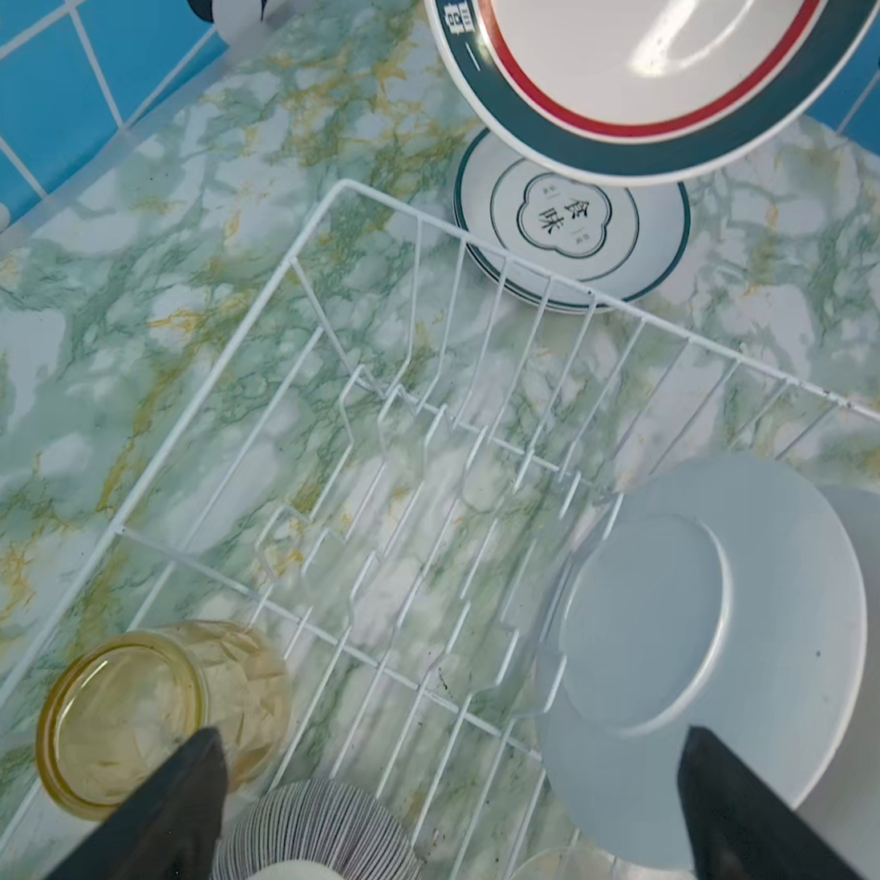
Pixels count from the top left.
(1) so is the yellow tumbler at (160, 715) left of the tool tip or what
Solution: yes
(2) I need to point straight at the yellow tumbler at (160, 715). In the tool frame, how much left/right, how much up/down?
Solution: left 4.3 inches and down 3.6 inches
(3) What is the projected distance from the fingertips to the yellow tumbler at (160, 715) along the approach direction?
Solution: ~3.2 inches
